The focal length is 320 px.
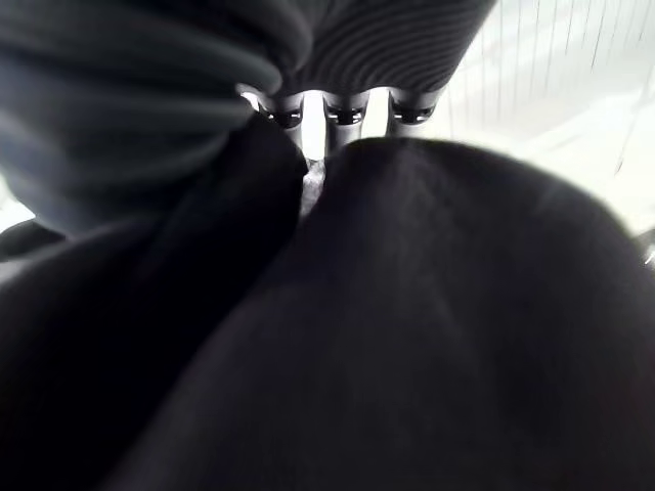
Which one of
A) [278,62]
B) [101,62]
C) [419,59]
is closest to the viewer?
[101,62]

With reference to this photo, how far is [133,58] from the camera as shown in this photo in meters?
0.037

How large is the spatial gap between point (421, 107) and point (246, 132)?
66 millimetres

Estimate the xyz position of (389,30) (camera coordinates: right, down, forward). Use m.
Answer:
(0.022, -0.067, 0.094)

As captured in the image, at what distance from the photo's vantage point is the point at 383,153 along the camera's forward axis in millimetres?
68

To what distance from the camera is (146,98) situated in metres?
0.054

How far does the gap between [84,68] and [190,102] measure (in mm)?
24

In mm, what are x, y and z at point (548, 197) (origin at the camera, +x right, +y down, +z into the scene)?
(39, -10, 54)

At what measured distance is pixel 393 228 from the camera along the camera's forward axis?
5.3cm

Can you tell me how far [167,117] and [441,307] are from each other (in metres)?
0.058

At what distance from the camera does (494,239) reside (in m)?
0.050

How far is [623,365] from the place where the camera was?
0.121 feet

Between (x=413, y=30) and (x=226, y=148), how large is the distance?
0.071m

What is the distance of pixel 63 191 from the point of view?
2.30 inches

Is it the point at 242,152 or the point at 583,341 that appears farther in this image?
the point at 242,152

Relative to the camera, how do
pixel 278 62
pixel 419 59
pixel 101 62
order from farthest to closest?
1. pixel 419 59
2. pixel 278 62
3. pixel 101 62

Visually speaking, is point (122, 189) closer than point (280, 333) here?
No

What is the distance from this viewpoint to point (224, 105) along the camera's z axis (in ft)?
0.201

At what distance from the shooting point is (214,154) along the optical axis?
0.070 m

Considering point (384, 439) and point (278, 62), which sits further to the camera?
point (278, 62)

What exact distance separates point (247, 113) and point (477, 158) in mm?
49

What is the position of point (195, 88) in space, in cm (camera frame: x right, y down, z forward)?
(-2.0, -2.9, 5.4)

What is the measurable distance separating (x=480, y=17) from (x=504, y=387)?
0.117 metres
